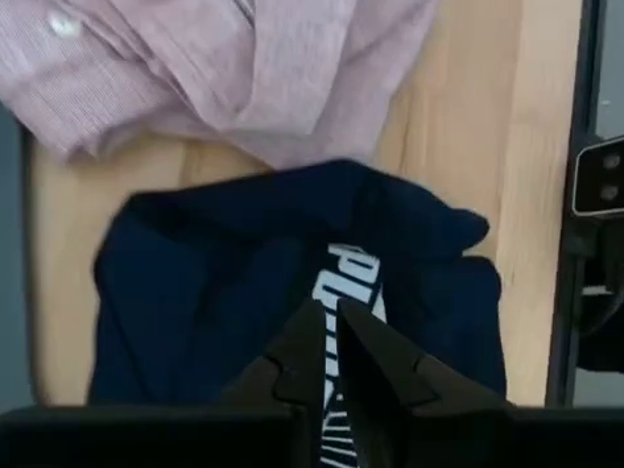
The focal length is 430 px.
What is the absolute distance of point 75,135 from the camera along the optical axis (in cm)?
17.3

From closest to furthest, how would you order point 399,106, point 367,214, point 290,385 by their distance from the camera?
point 290,385 → point 367,214 → point 399,106

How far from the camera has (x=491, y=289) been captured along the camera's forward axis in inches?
9.17

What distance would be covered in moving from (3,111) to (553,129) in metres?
0.31

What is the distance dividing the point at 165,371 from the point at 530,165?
0.24 meters

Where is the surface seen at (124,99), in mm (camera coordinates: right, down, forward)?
(-81, -58, 180)

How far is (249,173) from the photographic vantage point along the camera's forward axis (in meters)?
0.23

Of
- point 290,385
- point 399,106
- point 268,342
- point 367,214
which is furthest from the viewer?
point 399,106

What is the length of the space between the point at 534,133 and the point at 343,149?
0.14 metres

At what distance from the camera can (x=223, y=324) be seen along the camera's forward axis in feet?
0.59

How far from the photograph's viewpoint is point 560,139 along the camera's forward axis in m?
0.28

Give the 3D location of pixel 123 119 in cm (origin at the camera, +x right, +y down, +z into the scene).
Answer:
(-8.1, -4.9, 17.9)

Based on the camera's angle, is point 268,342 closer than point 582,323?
Yes

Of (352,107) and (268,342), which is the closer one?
(268,342)

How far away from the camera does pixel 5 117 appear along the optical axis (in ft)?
0.63

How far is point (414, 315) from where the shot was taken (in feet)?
0.69

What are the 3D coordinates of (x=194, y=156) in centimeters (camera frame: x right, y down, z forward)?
(-6.1, -4.0, 21.9)

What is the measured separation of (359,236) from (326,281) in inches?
1.42

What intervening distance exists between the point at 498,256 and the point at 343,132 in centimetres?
12.3

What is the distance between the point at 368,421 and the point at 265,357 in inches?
0.93

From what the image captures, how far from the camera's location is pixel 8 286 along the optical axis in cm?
18.5

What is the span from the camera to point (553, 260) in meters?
0.27

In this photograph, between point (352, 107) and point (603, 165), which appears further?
point (603, 165)
